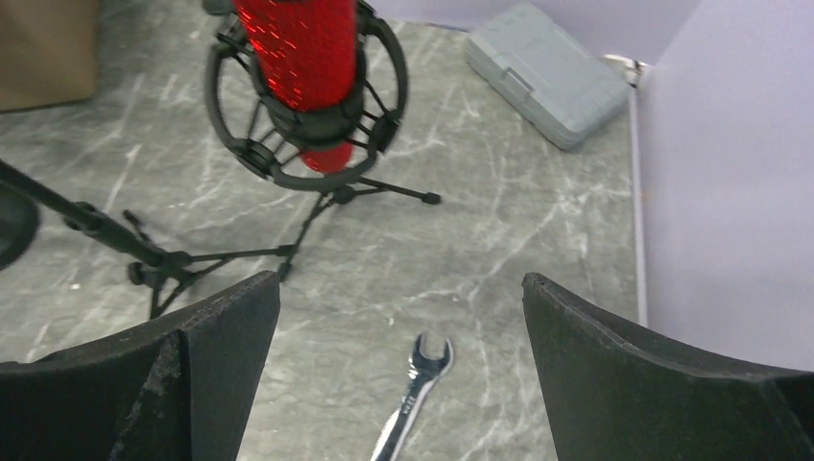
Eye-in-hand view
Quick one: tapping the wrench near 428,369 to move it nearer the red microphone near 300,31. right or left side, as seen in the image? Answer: Right
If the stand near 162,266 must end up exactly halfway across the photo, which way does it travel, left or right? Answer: Right
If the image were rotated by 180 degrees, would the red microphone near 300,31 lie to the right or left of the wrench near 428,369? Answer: Right
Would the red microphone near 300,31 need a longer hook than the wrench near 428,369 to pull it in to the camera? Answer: No
